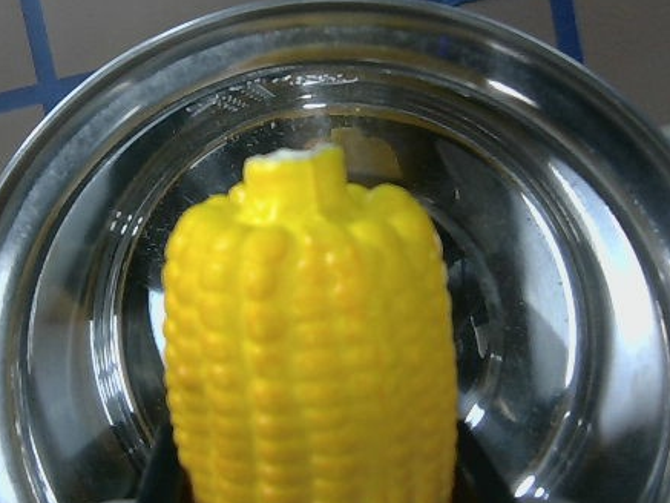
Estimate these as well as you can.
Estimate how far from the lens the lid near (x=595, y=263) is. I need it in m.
0.230
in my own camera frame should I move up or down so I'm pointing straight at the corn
up
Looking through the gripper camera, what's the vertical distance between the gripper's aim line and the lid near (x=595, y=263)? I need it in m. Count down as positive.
-0.031
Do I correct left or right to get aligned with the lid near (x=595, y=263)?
right
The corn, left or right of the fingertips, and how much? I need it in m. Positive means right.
-0.003
